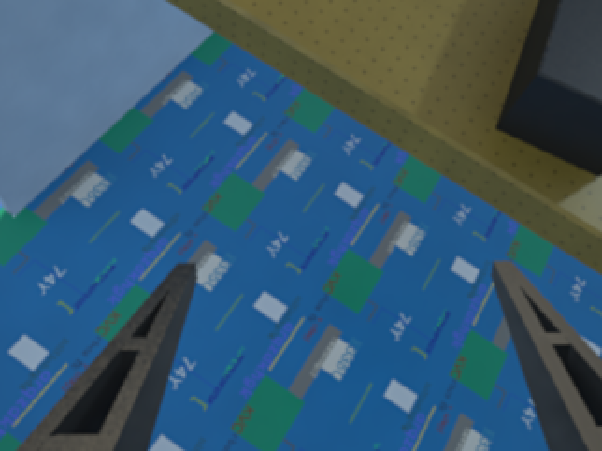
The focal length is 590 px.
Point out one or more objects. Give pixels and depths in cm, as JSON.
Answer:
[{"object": "block", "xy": [595, 47], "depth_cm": 22.7}]

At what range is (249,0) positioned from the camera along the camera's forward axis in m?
0.268

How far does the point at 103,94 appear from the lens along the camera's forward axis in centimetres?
102.6

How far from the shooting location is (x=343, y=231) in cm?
109.5

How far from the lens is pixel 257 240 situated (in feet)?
3.503

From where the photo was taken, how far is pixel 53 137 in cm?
98.1
